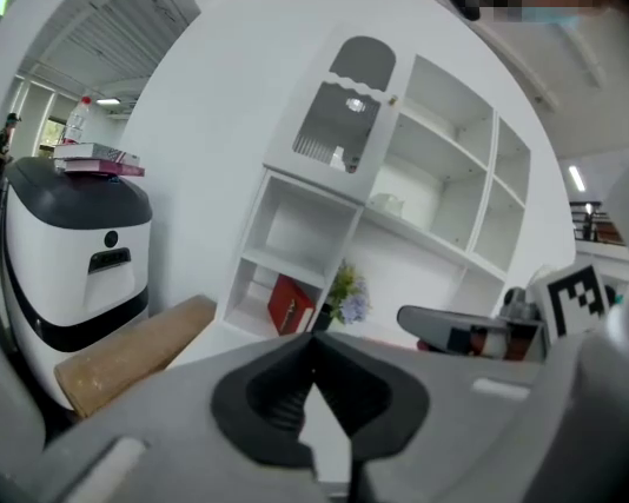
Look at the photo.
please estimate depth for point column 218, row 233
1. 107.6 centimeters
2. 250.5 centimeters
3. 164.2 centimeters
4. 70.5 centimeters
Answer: 4
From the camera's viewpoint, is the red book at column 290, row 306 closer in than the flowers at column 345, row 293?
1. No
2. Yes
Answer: 2
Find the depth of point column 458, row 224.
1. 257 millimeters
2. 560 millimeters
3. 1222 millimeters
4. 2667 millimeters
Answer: 2
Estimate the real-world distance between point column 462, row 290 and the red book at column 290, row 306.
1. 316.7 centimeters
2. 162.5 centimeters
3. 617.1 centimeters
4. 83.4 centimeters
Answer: 4
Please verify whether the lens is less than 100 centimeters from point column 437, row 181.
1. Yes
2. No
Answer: 1
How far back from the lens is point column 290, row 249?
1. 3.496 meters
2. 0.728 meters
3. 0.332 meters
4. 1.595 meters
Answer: 2
